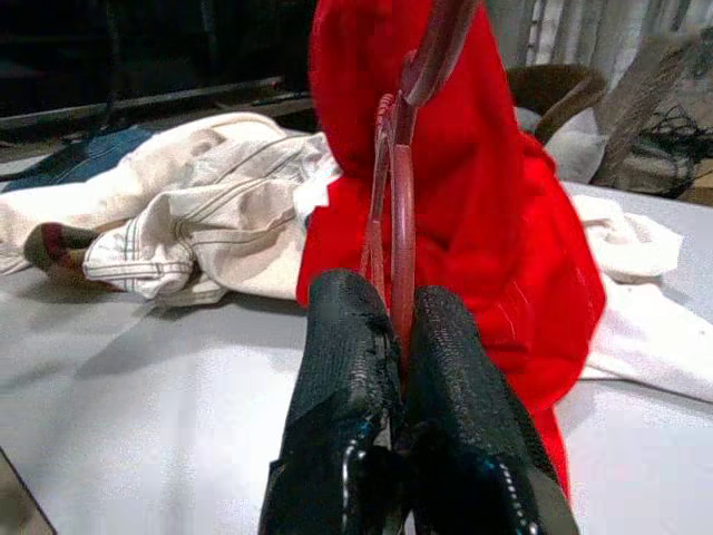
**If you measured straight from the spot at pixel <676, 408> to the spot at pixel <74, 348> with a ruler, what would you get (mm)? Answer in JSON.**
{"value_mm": 417}

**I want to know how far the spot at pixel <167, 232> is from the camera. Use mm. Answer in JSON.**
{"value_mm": 355}

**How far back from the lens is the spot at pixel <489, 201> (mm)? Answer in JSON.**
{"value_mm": 273}

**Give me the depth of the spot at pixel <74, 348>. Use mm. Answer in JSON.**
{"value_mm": 335}

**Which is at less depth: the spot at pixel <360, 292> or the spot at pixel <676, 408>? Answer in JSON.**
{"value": "spot at pixel <360, 292>"}

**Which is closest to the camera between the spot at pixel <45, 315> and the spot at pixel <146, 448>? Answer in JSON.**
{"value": "spot at pixel <146, 448>"}

